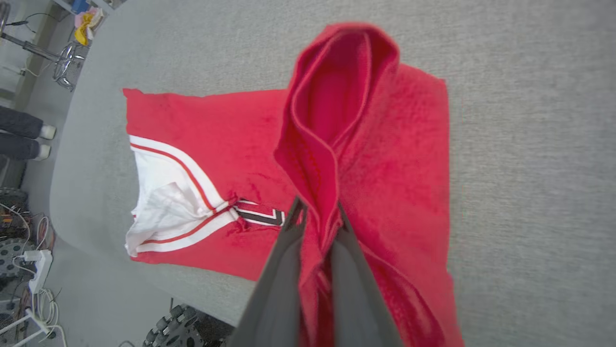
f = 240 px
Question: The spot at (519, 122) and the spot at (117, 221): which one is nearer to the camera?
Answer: That would be the spot at (519, 122).

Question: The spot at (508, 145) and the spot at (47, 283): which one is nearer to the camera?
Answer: That would be the spot at (508, 145).

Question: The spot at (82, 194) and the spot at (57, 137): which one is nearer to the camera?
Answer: That would be the spot at (82, 194).

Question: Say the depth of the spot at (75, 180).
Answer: The spot at (75, 180) sits about 38.1 cm away.

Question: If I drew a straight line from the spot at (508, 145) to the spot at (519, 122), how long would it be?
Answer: That's roughly 1.5 cm.

